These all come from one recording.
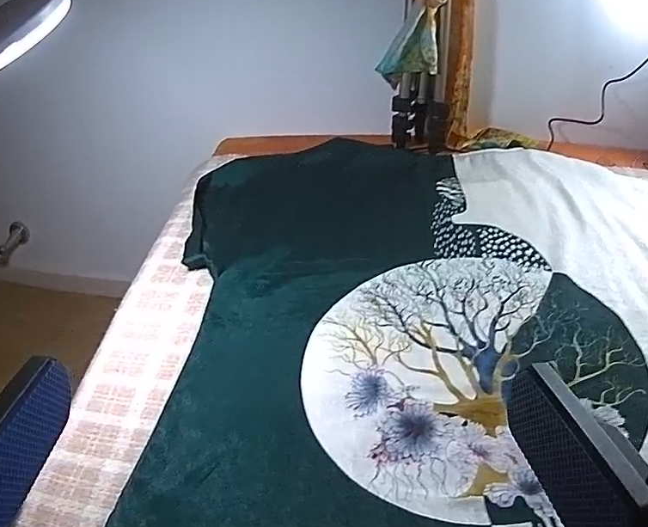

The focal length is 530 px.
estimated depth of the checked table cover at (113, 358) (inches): 17
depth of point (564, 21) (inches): 24
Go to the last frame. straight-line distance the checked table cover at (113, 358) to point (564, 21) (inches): 27
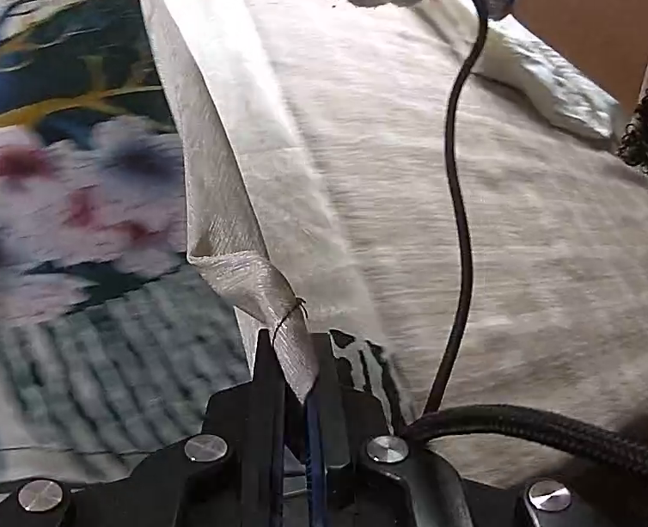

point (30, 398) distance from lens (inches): 5
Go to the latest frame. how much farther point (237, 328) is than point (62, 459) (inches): 2
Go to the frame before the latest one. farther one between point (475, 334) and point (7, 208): point (7, 208)
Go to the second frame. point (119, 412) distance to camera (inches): 5
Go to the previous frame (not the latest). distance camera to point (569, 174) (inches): 25
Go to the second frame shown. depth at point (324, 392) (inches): 4
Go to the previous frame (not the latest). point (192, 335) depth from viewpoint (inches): 18
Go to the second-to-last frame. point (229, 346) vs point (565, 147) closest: point (229, 346)
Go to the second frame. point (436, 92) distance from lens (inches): 14
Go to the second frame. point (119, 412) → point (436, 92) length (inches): 12
